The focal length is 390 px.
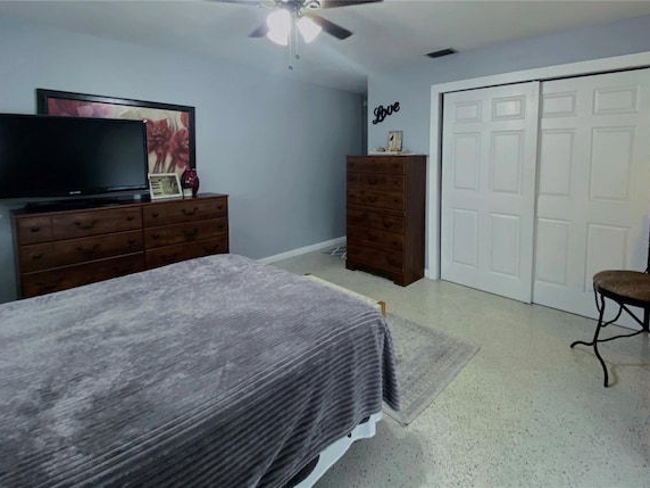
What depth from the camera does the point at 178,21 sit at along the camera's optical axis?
2.87 m

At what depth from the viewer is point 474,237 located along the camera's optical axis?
13.1 feet

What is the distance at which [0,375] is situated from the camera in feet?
3.87

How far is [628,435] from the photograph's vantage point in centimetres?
193

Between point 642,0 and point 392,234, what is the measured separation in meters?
2.52

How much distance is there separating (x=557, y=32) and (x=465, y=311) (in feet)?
7.80

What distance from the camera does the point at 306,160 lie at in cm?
527

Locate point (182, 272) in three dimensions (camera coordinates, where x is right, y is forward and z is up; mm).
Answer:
(-786, 2163, -156)

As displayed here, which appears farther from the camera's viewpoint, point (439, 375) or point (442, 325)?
point (442, 325)

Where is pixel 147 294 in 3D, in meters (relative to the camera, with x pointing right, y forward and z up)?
(-0.84, 1.85, -0.24)

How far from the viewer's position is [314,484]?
5.20ft

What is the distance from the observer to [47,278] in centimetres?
275

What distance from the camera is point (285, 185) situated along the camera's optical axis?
5.05m

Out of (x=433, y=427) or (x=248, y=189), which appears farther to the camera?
(x=248, y=189)

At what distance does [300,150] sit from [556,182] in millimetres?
2980

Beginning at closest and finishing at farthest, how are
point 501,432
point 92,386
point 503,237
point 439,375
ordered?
point 92,386
point 501,432
point 439,375
point 503,237

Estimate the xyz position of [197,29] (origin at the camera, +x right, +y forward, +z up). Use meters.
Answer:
(-0.99, 3.05, 1.66)

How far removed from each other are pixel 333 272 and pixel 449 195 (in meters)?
1.54

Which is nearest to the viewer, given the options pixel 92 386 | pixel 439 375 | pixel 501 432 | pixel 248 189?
pixel 92 386

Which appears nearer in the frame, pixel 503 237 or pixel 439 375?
pixel 439 375

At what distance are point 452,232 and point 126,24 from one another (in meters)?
3.46

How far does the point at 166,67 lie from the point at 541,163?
351 centimetres

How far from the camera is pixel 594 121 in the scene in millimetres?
3103
